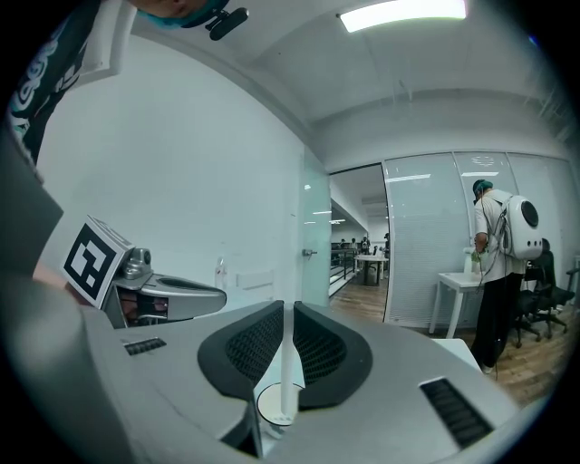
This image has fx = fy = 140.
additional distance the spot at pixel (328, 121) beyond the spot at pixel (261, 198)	1.04 m
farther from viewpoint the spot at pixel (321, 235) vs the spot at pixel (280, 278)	the spot at pixel (321, 235)
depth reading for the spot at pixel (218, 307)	0.15 m
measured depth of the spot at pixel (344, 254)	3.41 m
